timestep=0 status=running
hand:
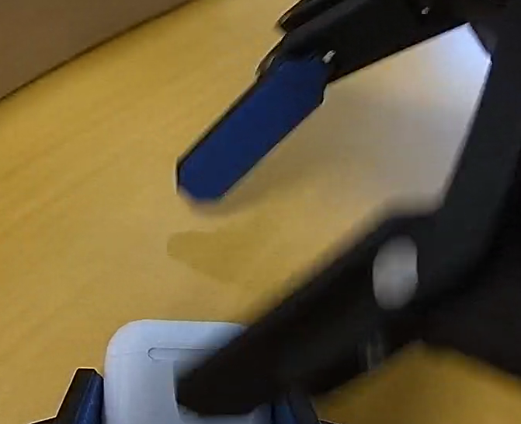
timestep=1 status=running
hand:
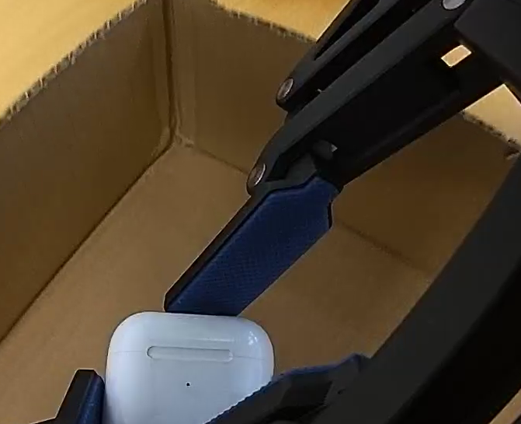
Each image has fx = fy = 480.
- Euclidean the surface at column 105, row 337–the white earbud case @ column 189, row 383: 3.0 inches
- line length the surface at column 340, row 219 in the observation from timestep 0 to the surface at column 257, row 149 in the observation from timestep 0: 1.9 inches
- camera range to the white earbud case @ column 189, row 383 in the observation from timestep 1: 4.0 inches
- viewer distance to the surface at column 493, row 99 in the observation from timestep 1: 10.9 inches
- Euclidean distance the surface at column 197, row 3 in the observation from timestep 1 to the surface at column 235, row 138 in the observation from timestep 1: 2.5 inches
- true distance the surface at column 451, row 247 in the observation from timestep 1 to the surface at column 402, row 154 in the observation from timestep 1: 1.8 inches
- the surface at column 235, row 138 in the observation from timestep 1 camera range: 8.1 inches
